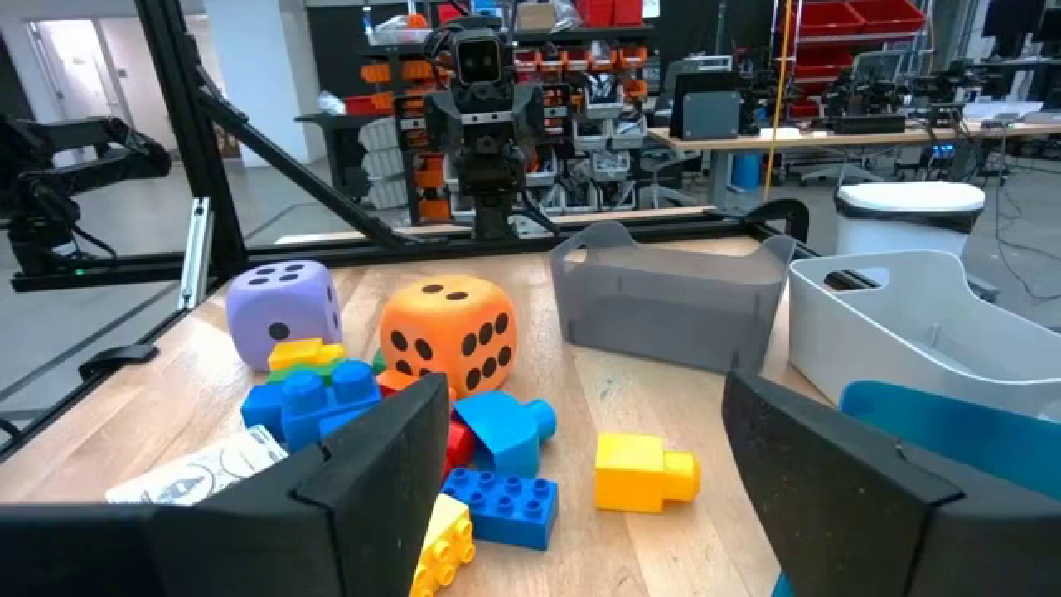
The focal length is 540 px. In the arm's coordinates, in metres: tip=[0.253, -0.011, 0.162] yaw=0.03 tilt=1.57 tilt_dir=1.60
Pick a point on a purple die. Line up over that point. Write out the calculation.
Purple die: at (282, 307)
Where the gripper would land: below the picture
Offset right in the picture ~ -0.225 m
Offset up in the picture ~ 0.324 m
Picture right, in the arm's axes = (cos(yaw), sin(yaw)) = (cos(0.03), sin(0.03)) = (1.000, 0.030)
Picture up, in the arm's axes = (-sin(yaw), cos(yaw)) = (-0.030, 1.000)
Move = offset right * picture right + offset up * picture up = -0.225 * (1.000, 0.030) + 0.324 * (-0.030, 1.000) = (-0.235, 0.317) m
Target = tip + move = (0.253, -0.011) + (-0.235, 0.317) = (0.018, 0.306) m
Length of the move = sqrt((-0.235)**2 + 0.317**2) = 0.395 m
Already lined up (within 0.02 m)? 0.395 >= 0.02, so no
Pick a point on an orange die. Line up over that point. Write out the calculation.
Orange die: at (448, 325)
Where the gripper would land: below the picture
Offset right in the picture ~ -0.075 m
Offset up in the picture ~ 0.253 m
Picture right, in the arm's axes = (cos(yaw), sin(yaw)) = (cos(0.03), sin(0.03)) = (1.000, 0.030)
Picture up, in the arm's axes = (-sin(yaw), cos(yaw)) = (-0.030, 1.000)
Move = offset right * picture right + offset up * picture up = -0.075 * (1.000, 0.030) + 0.253 * (-0.030, 1.000) = (-0.083, 0.251) m
Target = tip + move = (0.253, -0.011) + (-0.083, 0.251) = (0.170, 0.240) m
Length of the move = sqrt((-0.083)**2 + 0.251**2) = 0.264 m
Already lined up (within 0.02 m)? 0.264 >= 0.02, so no
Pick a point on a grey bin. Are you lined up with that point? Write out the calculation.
Grey bin: at (668, 305)
Where the gripper would land: below the picture
Offset right in the picture ~ 0.091 m
Offset up in the picture ~ 0.301 m
Picture right, in the arm's axes = (cos(yaw), sin(yaw)) = (cos(0.03), sin(0.03)) = (1.000, 0.030)
Picture up, in the arm's axes = (-sin(yaw), cos(yaw)) = (-0.030, 1.000)
Move = offset right * picture right + offset up * picture up = 0.091 * (1.000, 0.030) + 0.301 * (-0.030, 1.000) = (0.082, 0.304) m
Target = tip + move = (0.253, -0.011) + (0.082, 0.304) = (0.335, 0.293) m
Length of the move = sqrt(0.082**2 + 0.304**2) = 0.315 m
Lined up (within 0.02 m)? 0.315 >= 0.02, so no
